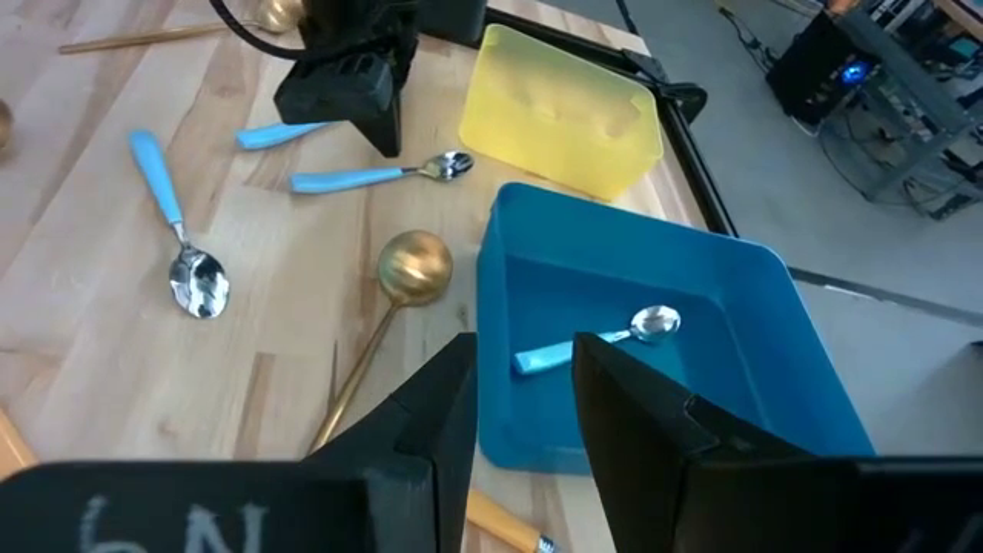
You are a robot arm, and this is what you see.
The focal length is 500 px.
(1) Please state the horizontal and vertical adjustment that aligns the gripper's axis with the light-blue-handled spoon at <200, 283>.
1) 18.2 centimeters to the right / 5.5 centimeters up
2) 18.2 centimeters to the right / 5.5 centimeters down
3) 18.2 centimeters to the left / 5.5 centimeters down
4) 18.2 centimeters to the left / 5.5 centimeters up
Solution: 3
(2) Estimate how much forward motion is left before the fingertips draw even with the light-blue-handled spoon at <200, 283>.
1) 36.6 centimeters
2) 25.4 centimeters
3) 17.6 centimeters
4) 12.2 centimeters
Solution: 3
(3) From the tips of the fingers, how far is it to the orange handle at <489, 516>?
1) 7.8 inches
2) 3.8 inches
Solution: 1
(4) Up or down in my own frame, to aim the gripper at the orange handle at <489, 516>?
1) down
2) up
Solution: 1
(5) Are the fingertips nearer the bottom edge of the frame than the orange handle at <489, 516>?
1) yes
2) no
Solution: 2
